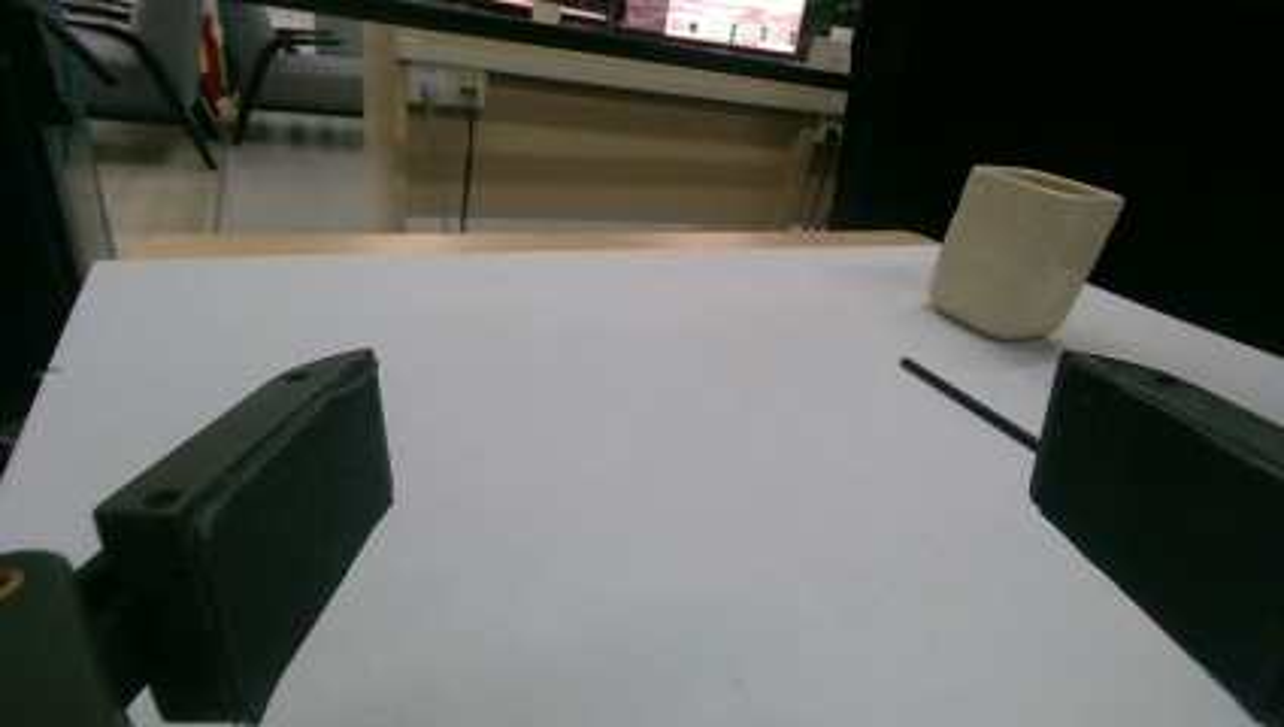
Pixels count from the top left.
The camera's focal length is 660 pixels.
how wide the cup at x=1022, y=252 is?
9.9 centimeters
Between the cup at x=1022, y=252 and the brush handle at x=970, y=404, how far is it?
13.5 centimeters
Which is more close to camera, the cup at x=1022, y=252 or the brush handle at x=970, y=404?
the brush handle
